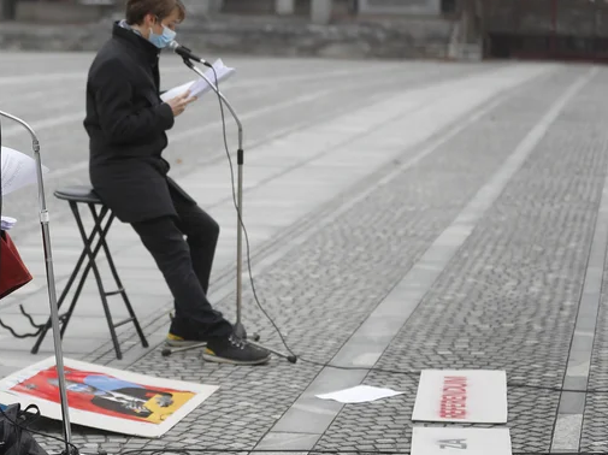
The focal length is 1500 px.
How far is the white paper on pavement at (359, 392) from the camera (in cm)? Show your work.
Edge pixels: (320, 398), (394, 390)
True span parallel to the image plane ≈ 33.9 cm
Apparent span = √((394 − 320)² + (398 − 390)²) = 74 px
Distance from the camera = focal length × true span / apparent span = 1500 × 33.9 / 74 = 687.2 cm
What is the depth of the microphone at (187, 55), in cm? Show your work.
Edge pixels: (173, 40), (211, 67)
True span parallel to the image plane ≈ 22.6 cm
Apparent span = √((211 − 173)² + (67 − 40)²) = 47 px
Distance from the camera = focal length × true span / apparent span = 1500 × 22.6 / 47 = 721.3 cm
